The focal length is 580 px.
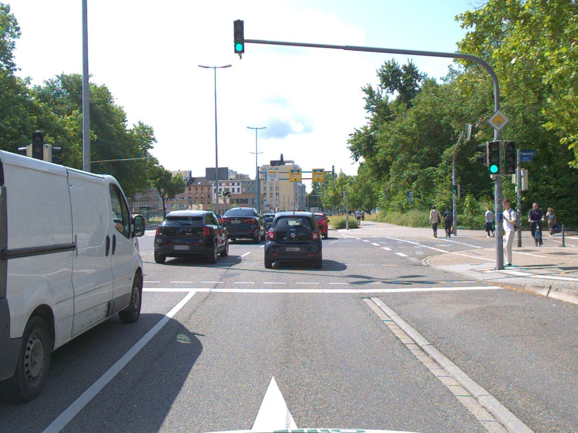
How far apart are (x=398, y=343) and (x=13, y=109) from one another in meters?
38.6

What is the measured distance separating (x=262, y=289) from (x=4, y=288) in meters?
7.74

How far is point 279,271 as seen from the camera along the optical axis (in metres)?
15.4

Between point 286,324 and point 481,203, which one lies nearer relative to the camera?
point 286,324

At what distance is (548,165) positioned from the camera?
42387mm

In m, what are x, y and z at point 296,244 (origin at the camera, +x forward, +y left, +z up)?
(15.99, -0.21, -0.74)

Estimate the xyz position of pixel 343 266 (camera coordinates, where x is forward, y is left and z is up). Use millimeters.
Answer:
(16881, -1577, -1382)

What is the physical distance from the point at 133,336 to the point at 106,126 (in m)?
64.7

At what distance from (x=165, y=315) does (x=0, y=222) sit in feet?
15.5

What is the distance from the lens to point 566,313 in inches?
332

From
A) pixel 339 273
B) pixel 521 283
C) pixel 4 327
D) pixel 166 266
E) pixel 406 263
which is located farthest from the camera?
pixel 406 263

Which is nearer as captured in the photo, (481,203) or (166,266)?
(166,266)

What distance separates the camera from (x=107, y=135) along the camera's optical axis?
6703 cm

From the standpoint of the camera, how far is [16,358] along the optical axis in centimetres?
447

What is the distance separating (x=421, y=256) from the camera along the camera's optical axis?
20692 mm

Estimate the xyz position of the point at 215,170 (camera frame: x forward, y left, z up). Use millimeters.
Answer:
(45451, 5750, 3428)

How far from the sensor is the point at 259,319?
28.0ft

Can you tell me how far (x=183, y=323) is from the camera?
8.07 metres

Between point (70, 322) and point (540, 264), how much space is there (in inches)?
533

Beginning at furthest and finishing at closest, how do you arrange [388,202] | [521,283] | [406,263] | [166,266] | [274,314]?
[388,202]
[406,263]
[166,266]
[521,283]
[274,314]

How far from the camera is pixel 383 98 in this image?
71.9 metres

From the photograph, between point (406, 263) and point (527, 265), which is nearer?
point (527, 265)

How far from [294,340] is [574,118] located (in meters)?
15.0
